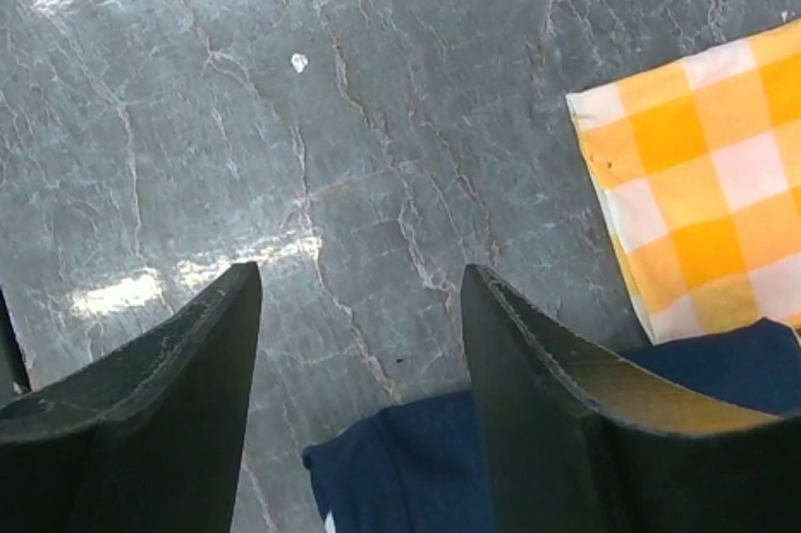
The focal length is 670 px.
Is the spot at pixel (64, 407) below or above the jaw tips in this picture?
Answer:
The spot at pixel (64, 407) appears below the jaw tips in the picture.
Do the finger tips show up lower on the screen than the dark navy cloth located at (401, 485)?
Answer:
No.
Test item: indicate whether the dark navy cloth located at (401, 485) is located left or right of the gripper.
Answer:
Right for the dark navy cloth located at (401, 485).
